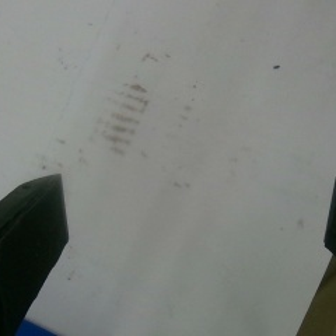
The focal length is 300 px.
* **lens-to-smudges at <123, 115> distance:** 12.1 inches
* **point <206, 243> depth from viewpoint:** 11.7 inches
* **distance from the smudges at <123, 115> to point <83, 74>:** 2.4 inches
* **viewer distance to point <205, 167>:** 11.8 inches
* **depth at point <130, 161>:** 12.0 inches
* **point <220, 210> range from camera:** 11.7 inches
